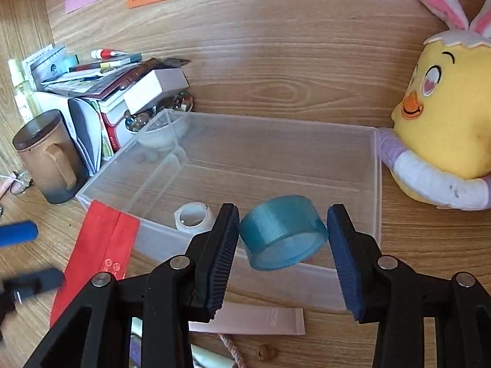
Input: If you stuck a marker halfway between the yellow chick plush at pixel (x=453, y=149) and the teal tape roll, which side of the marker would the yellow chick plush be on, right or left?
(A) left
(B) right
Output: B
Input: Would the lens need a longer focus distance for the teal tape roll than for the yellow chick plush?
(A) no
(B) yes
Output: A
Input: Keeping the teal tape roll visible while masking the yellow chick plush, from which side of the image should a card slide in: right or left?
(A) right
(B) left
Output: A
Input: Would the yellow chick plush take up less of the picture if it were relocated to the teal tape roll's position?
(A) yes
(B) no
Output: B
